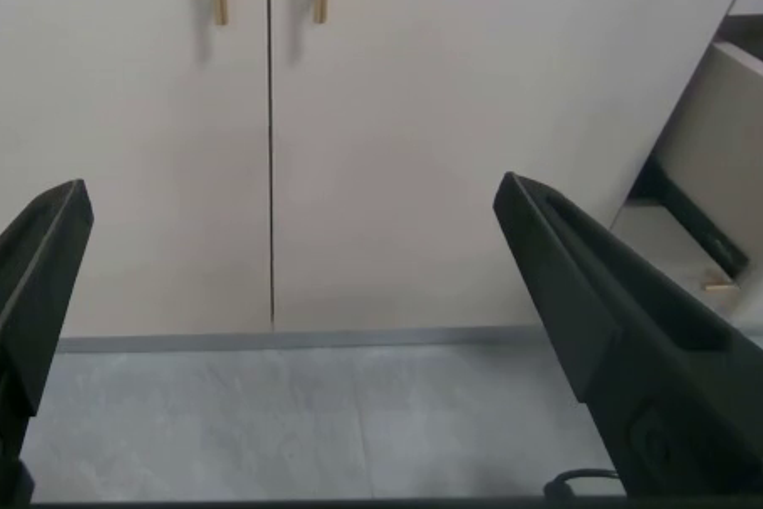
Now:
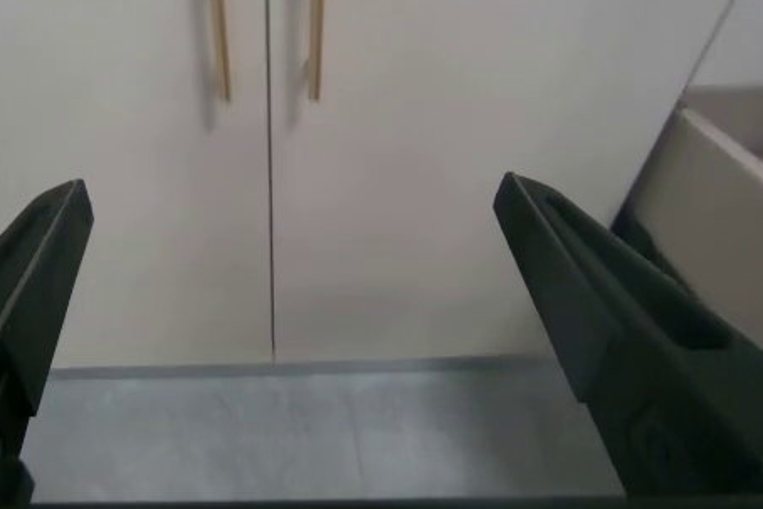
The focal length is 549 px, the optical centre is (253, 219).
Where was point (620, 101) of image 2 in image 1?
[652, 31]
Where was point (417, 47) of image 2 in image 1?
out of view
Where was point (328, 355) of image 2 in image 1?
[331, 324]
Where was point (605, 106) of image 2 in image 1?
[636, 37]
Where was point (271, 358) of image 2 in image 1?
[270, 327]
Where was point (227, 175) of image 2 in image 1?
[223, 116]
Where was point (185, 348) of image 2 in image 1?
[179, 316]
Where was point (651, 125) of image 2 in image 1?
[684, 60]
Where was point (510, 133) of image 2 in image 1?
[530, 68]
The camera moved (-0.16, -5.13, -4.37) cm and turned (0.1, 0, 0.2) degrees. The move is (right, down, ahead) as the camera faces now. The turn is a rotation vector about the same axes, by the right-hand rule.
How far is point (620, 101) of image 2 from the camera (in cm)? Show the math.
Match in image 1: (652, 31)
Lens distortion: too large to triangulate
Depth ≈ 51.3 cm
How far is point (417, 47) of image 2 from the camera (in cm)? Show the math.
Match in image 1: out of view, so can't triangulate
Depth ≈ 47.1 cm
